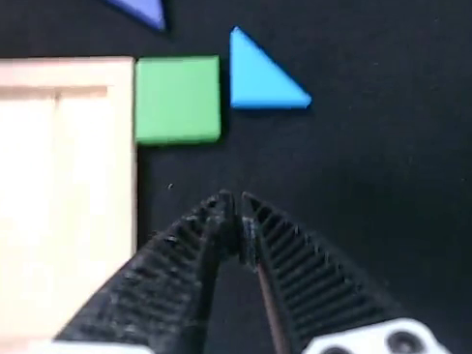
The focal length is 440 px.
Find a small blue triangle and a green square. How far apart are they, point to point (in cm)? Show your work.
Small blue triangle: pixel (261, 85), depth ≈ 19.4 cm
Green square: pixel (177, 89), depth ≈ 19.0 cm
Gap in the image plane ≈ 3.6 cm
Depth gap = 19.4 - 19.0 = 0.4 cm
Straight-line distance = sqrt(gap in the image plane^2 + depth gap^2) = sqrt(3.6^2 + 0.4^2) = 3.6 cm
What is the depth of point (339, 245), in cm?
18.9
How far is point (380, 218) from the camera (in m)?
0.19
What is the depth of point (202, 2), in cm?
21.1
